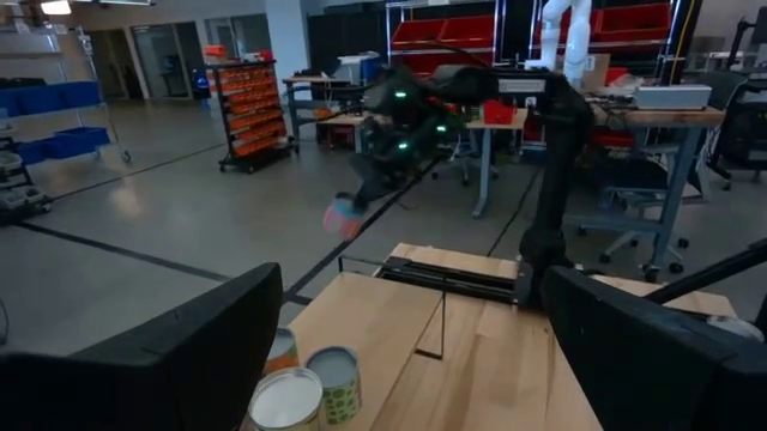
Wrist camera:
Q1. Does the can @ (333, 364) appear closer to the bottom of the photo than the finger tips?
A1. Yes.

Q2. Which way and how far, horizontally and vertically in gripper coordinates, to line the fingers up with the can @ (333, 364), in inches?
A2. Left: 2.8 inches, then down: 10.0 inches.

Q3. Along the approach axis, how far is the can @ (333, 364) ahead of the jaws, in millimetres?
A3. Roughly 265 millimetres.

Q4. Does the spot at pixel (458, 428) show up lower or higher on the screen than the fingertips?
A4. Lower.

